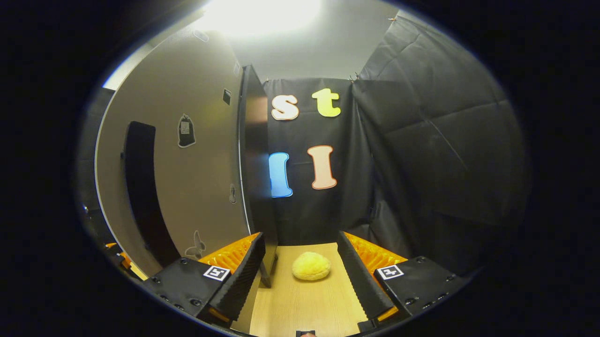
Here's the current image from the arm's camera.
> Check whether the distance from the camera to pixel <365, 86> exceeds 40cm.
yes
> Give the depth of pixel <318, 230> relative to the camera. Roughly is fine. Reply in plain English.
I'd estimate 91cm.
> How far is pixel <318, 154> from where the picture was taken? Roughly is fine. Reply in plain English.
92cm.
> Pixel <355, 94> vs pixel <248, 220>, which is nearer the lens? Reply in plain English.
Pixel <248, 220>, it seems.
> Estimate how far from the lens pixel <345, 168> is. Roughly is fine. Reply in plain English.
About 93cm from the camera.
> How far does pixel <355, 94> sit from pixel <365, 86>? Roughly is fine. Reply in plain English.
Best guess: 16cm.
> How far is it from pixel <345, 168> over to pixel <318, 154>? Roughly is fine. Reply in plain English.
Estimated: 21cm.
